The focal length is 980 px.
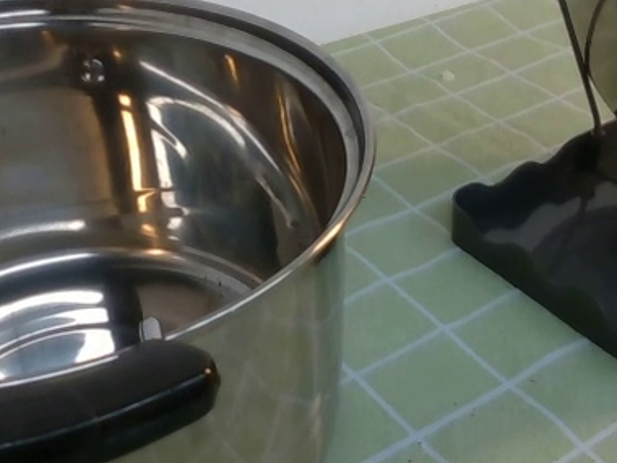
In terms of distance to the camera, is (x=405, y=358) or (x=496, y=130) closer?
(x=405, y=358)

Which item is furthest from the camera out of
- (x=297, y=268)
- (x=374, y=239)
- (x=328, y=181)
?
(x=374, y=239)

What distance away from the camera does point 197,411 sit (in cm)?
19.9

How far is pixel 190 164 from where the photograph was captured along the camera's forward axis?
43.2 cm

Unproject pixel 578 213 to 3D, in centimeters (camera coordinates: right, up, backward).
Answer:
(13.7, 0.9, -49.6)

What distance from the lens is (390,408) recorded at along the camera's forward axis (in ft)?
1.333

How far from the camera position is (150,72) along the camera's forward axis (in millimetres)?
417

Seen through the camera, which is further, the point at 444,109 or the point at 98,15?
the point at 444,109

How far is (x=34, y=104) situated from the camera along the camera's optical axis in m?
0.422

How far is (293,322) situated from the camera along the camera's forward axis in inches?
10.95

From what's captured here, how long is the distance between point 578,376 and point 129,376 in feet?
0.890

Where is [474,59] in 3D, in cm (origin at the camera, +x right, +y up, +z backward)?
(11.4, 11.8, -67.0)

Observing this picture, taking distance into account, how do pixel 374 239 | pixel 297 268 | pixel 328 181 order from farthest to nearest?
pixel 374 239, pixel 328 181, pixel 297 268

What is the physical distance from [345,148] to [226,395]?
0.347ft

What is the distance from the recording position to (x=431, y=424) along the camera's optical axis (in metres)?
0.399

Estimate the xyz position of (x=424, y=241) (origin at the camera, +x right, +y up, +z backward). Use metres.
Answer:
(0.060, -0.005, -0.503)

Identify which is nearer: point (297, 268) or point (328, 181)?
point (297, 268)

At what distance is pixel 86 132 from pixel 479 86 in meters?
0.297

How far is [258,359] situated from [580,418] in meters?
0.182

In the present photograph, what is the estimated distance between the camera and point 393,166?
1.845 ft

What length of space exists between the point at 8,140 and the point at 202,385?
0.262 meters

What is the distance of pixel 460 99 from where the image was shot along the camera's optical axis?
2.049 ft

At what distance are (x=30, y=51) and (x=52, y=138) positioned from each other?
4.1 cm
